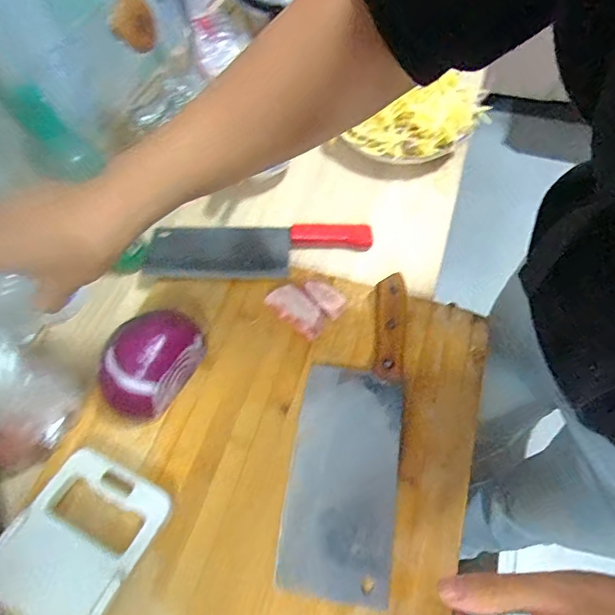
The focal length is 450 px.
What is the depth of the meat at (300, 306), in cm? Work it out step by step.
Endpoints: (271, 291), (319, 332)
Real span ≈ 6.6 cm
Span in pixels = sqrt((319 - 271)^2 + (332 - 291)^2) = 63 px
Distance = focal length * real span / span in pixels = 450 * 6.6 / 63 = 47.1 cm
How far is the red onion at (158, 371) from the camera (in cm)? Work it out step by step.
Endpoints: (185, 314), (112, 409)
Real span ≈ 11.2 cm
Span in pixels = sqrt((185 - 112)^2 + (409 - 314)^2) = 120 px
Distance = focal length * real span / span in pixels = 450 * 11.2 / 120 = 42.0 cm
